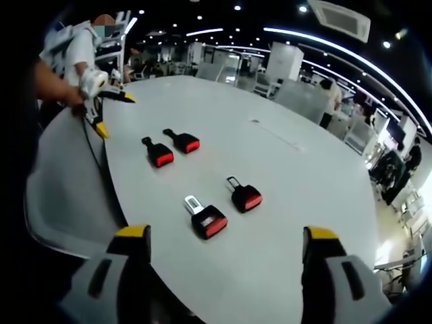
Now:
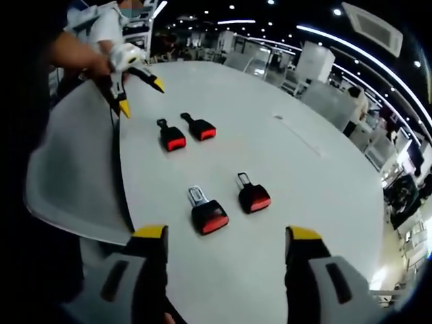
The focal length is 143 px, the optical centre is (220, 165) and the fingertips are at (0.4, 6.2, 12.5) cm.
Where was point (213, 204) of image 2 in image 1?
[210, 209]
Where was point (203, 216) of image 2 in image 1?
[203, 221]
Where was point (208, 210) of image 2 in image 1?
[207, 215]
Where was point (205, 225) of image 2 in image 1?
[207, 230]
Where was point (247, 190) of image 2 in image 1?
[238, 191]
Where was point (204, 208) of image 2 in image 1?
[203, 214]
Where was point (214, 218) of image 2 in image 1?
[214, 221]
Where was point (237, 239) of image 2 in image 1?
[239, 238]
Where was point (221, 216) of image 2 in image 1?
[219, 218]
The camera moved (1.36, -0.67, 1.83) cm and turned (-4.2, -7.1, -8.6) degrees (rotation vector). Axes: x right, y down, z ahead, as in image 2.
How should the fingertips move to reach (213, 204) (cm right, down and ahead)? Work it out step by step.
In image 1: (210, 209)
Lens distortion: small
With the camera's turn undone = (210, 209) rotated by (4.2, 7.1, 8.6) degrees = (222, 197)
Disparity in x = 222 − 213 = 9 px, too small to triangulate
Depth ≈ 22.3 cm
Right of the camera ≈ -1.2 cm
Down from the camera ≈ 6.4 cm
Offset = (right, down, depth) − fingertips = (-1.2, 6.4, 22.3) − (0.4, 6.2, 12.5) = (-1.6, 0.2, 9.8) cm
Would the fingertips close on that exact spot? no
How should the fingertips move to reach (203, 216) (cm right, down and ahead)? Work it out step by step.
In image 1: (203, 221)
Lens distortion: too large to triangulate
Depth ≈ 20.6 cm
Right of the camera ≈ -2.6 cm
Down from the camera ≈ 7.8 cm
Offset = (right, down, depth) − fingertips = (-2.6, 7.8, 20.6) − (0.4, 6.2, 12.5) = (-3.0, 1.6, 8.1) cm
Would the fingertips close on that exact spot? no
